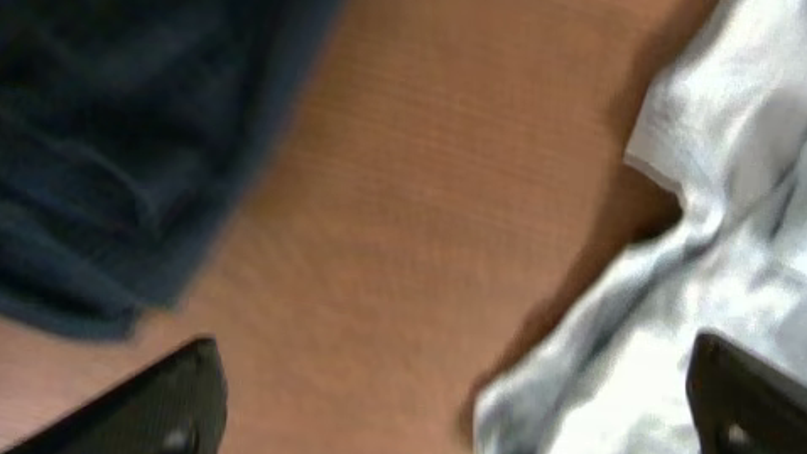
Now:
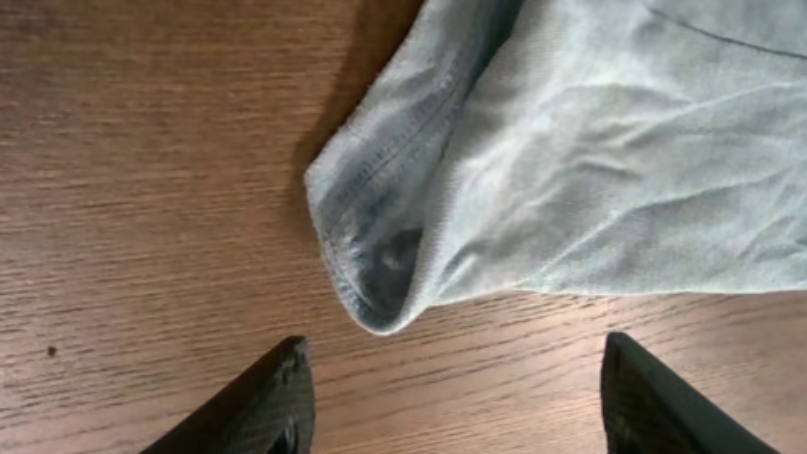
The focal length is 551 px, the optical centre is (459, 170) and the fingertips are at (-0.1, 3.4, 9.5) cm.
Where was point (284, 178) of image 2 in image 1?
[465, 392]
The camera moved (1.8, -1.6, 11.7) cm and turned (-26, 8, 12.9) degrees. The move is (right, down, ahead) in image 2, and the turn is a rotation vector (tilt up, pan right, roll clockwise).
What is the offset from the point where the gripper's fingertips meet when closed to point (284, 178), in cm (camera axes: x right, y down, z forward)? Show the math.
In image 1: (465, 392)
Lens distortion: small
Corrected for the turn = (465, 392) rotated by (26, -8, -12.9) degrees = (408, 135)
Shift in x = 408 - 284 = 124 px
Pixels from centre = 408 - 459 = -51 px
Depth = (focal length * move right - pixels from centre * move ahead) / shift = (551 * 1.8 - (-51) * 11.7) / 124 = (991.8 - (-596.7)) / 124 = 1588.5 / 124 = 12.8 cm
Right of the camera = (x - centre x) * depth / focal length = (284 - 459) * 12.8 / 551 = -4.1 cm
Down from the camera = (y - centre y) * depth / focal length = (178 - 170) * 12.8 / 551 = 0.2 cm
From the fingertips = (right, down, depth) - fingertips = (-4.1, 0.2, 12.8) - (-0.1, 3.4, 9.5) = (-4.0, -3.2, 3.3) cm
Would closing now pinch that exact spot? no
